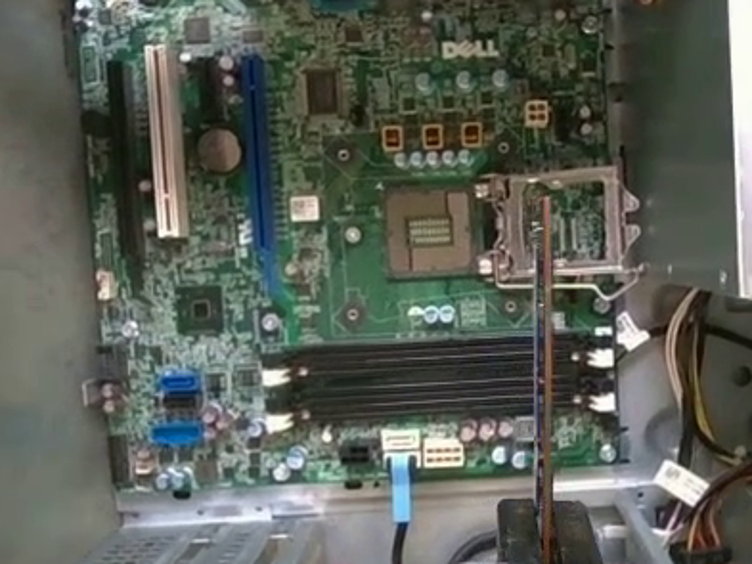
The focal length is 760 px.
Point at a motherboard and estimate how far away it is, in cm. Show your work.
Position in the image: (316, 173)
Endpoints: (94, 234), (626, 220)
Size in pixels = √((626 - 94)² + (234 - 220)²) = 532 px
True size ≈ 24.7 cm
Distance from the camera = focal length · true size / size in pixels = 760 · 24.7 / 532 = 35.3 cm
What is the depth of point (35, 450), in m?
0.305
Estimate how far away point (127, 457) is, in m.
0.359
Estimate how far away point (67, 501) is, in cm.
32.6
